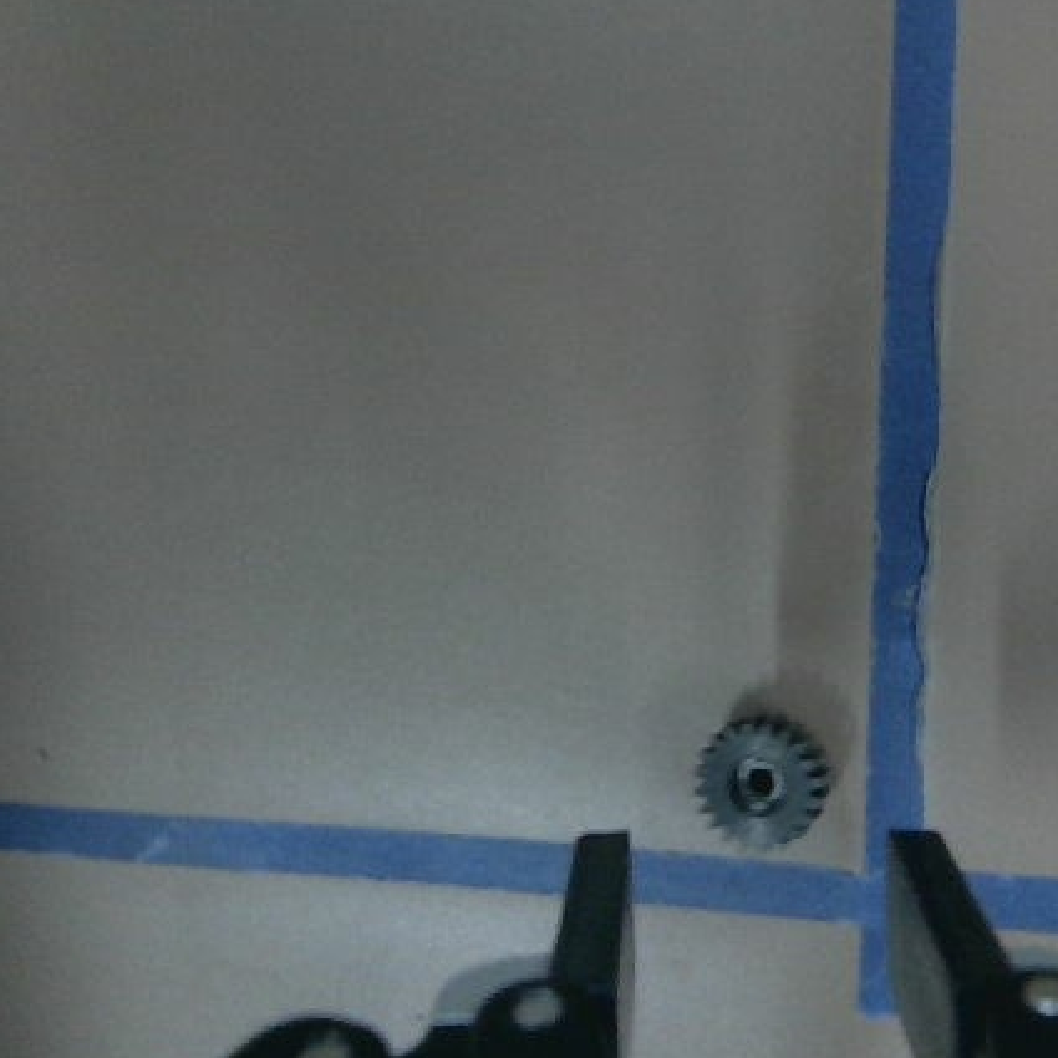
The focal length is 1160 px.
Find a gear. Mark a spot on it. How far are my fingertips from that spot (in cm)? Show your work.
Where the fingertips would meet: at (758, 905), depth ≈ 16.0 cm
Gear: at (763, 772), depth ≈ 20.2 cm
Forward = object depth − fingertip depth = 20.2 − 16.0 = 4.2 cm
Right of the fingertips ≈ 0.4 cm
Down from the fingertips ≈ -0.8 cm
Straight-line distance = √(forward² + right² + down²) = √(4.2² + 0.4² + (-0.8)²) = 4.3 cm
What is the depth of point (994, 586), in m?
0.195
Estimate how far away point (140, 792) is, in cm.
22.5
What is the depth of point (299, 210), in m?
0.207
